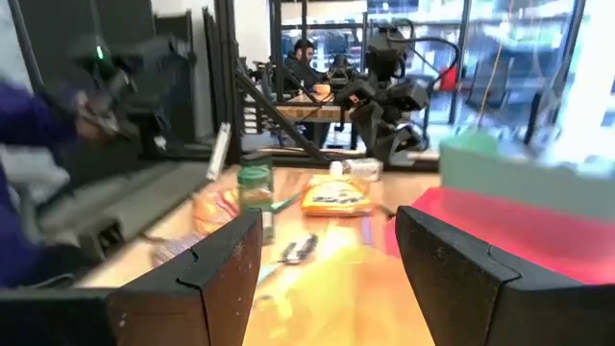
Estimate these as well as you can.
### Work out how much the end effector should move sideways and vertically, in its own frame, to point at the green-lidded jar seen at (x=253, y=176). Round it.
You'd move 8 centimetres left and 10 centimetres down.

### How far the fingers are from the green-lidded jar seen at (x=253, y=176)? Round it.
It's 32 centimetres.

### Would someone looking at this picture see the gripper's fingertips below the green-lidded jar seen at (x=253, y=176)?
Yes.

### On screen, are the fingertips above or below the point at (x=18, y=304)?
The fingertips appear above the point at (x=18, y=304) in the photo.

